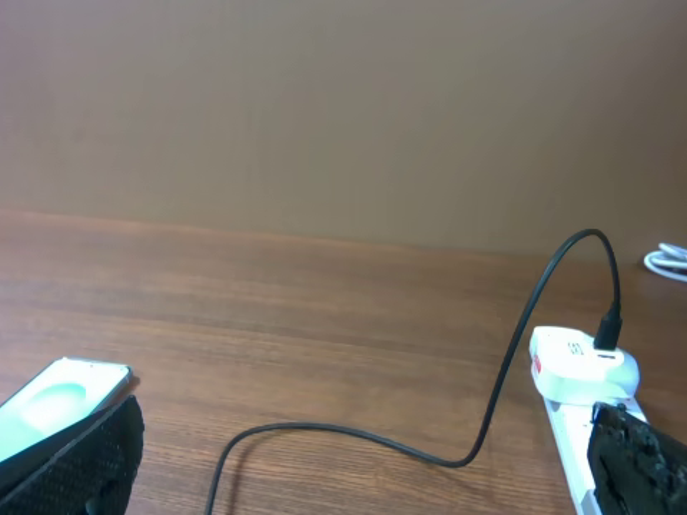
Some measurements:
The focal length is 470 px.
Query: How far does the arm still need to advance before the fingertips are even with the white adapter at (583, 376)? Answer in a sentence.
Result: In the pointing direction, the distance still to close between the jaws and the white adapter at (583, 376) is 19.2 cm.
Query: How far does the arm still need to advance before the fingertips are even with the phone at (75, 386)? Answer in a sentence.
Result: In the pointing direction, the distance still to close between the jaws and the phone at (75, 386) is 20.5 cm.
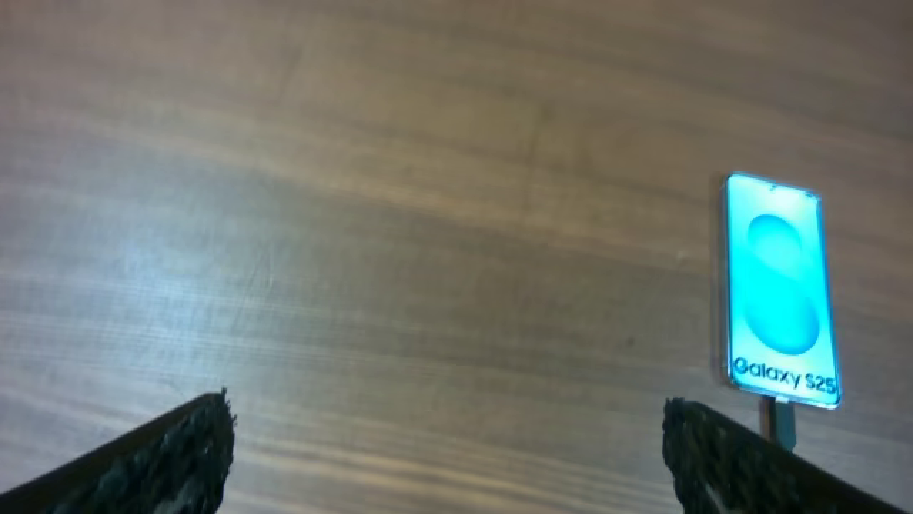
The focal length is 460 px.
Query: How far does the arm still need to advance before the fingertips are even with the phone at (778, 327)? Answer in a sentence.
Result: In the pointing direction, the distance still to close between the jaws and the phone at (778, 327) is 16.5 cm.
